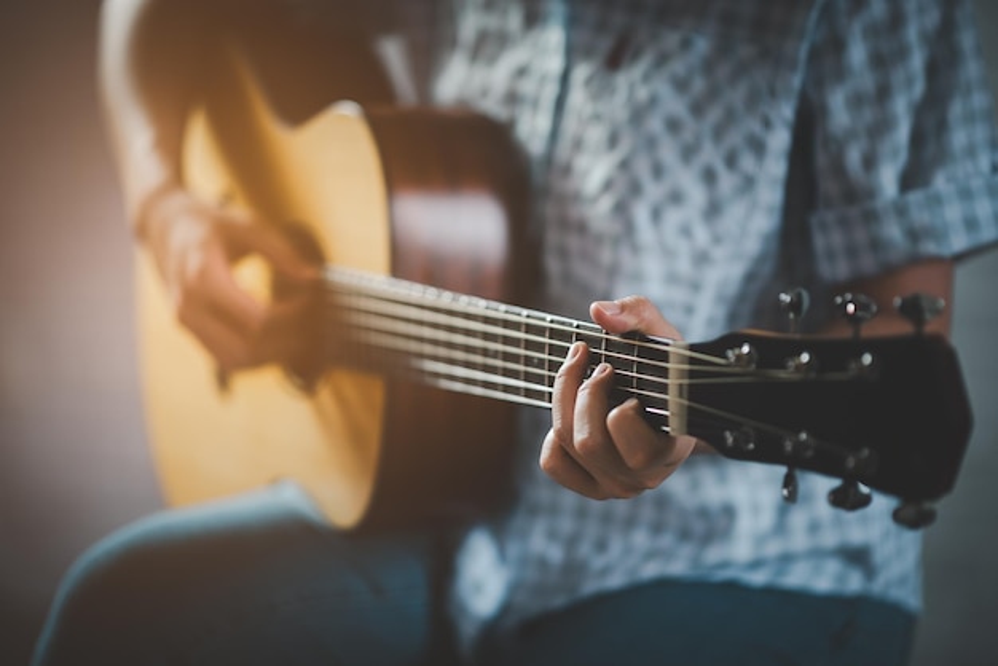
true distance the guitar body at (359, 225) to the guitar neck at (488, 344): 18.6 centimeters.
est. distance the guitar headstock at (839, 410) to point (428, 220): 37.7 centimeters.
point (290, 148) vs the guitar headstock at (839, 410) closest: The guitar headstock at (839, 410).
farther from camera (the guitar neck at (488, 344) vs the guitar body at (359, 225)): The guitar body.
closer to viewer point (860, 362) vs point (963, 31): Point (860, 362).
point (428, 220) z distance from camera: 98.4 centimeters.
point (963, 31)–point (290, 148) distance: 47.4 centimeters.
